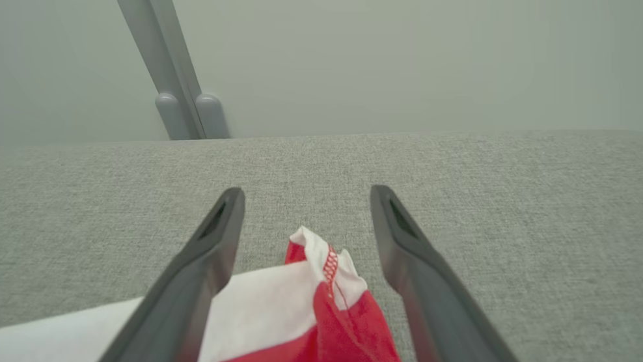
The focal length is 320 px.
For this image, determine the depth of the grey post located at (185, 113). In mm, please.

505 mm

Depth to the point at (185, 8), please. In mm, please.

391 mm

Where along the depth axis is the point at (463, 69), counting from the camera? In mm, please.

477 mm

